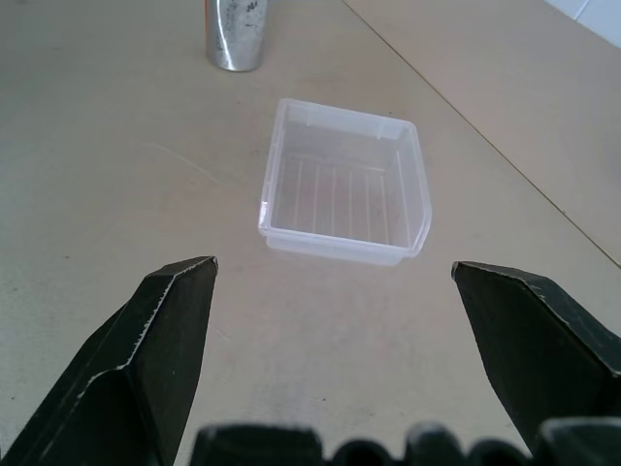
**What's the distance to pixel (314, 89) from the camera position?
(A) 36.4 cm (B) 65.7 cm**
A

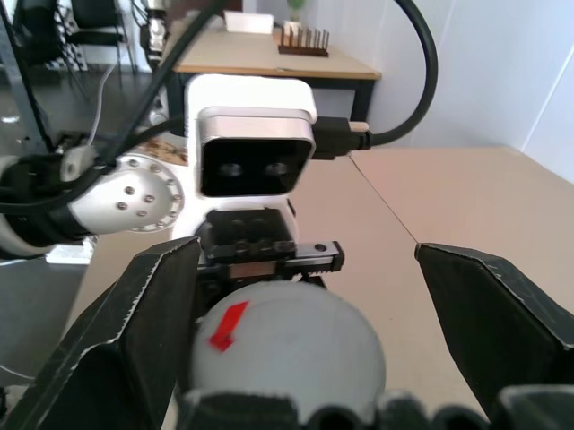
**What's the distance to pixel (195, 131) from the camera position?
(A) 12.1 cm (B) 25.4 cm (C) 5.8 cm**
A

